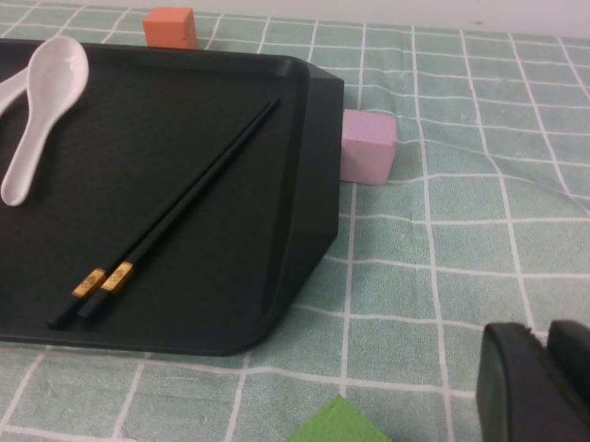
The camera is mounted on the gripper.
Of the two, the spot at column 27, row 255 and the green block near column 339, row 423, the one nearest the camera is the green block near column 339, row 423.
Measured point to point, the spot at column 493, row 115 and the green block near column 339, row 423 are 331 millimetres apart.
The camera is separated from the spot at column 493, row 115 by 459 millimetres.
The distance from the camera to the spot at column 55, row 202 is 350 millimetres.
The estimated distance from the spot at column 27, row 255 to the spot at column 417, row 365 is 221 millimetres.
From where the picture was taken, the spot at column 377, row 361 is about 274 millimetres away.
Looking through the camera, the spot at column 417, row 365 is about 273 millimetres away.
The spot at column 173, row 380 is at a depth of 263 millimetres.
